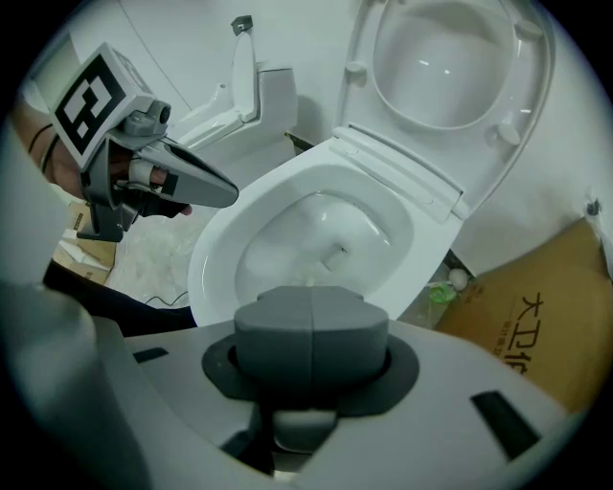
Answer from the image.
Seen from the camera, the spot at pixel x=196, y=124 lies at a depth of 60.7 centimeters.
In camera coordinates, the spot at pixel x=408, y=145 has a depth of 22.9 centimeters.
The camera depth at the spot at pixel x=214, y=179 is 11.8 centimeters.
Comparing how far the spot at pixel x=205, y=274 and the spot at pixel x=289, y=134 are from the camera, the nearer is the spot at pixel x=205, y=274.
The distance between the lens and the spot at pixel x=351, y=152 is 29.2 centimeters.
